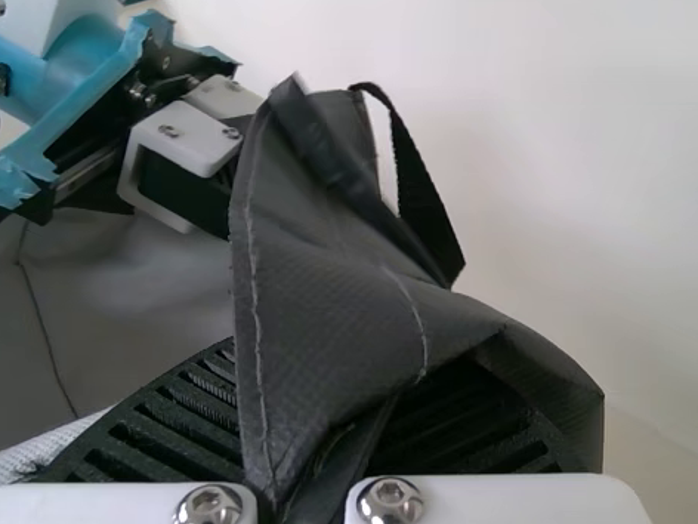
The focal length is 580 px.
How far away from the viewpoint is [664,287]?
14.25 inches

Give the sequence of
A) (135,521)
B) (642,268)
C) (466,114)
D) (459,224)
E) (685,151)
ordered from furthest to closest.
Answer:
1. (459,224)
2. (466,114)
3. (642,268)
4. (685,151)
5. (135,521)

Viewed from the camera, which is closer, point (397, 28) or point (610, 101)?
point (610, 101)

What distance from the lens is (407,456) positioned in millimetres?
81

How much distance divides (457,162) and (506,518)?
426mm

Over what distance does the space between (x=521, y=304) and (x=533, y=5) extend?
0.259 meters

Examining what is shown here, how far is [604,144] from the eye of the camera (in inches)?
13.40

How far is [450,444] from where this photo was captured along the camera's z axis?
0.083 m

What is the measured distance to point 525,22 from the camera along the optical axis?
1.118ft

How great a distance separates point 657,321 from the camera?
1.253ft

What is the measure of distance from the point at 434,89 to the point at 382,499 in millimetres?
416

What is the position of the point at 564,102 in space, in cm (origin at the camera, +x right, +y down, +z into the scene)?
(13.0, -9.6, 34.9)

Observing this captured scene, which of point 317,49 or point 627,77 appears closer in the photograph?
point 627,77

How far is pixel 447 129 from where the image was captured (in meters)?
0.457

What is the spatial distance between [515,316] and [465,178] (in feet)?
0.466

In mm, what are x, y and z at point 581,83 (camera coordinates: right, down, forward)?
(134, -102, 331)

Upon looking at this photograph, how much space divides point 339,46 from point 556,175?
0.775 feet

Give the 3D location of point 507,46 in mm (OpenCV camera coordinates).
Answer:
(99, -134, 362)

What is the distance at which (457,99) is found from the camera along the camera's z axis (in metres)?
0.428

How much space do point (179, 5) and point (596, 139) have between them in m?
0.605

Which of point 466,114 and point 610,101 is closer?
point 610,101

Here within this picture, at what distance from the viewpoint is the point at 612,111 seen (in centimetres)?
32.4

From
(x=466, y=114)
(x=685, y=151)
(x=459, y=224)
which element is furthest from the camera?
(x=459, y=224)
